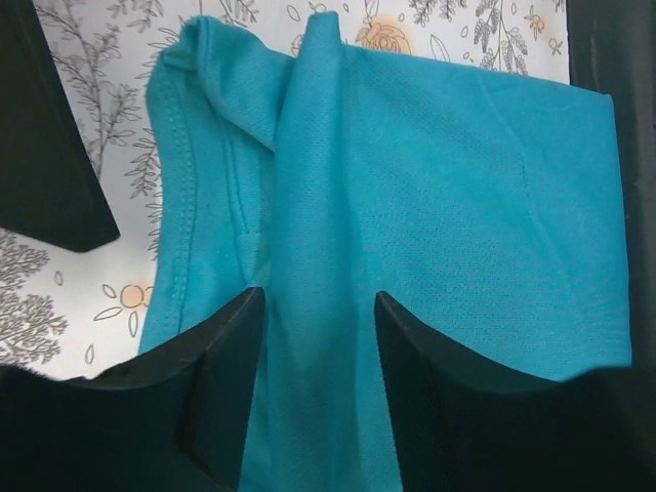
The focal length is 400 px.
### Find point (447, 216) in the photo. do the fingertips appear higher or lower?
lower

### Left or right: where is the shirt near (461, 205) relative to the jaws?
right

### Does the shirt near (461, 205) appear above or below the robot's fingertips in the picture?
above

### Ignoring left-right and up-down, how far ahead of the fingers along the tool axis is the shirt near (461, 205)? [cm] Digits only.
3.8

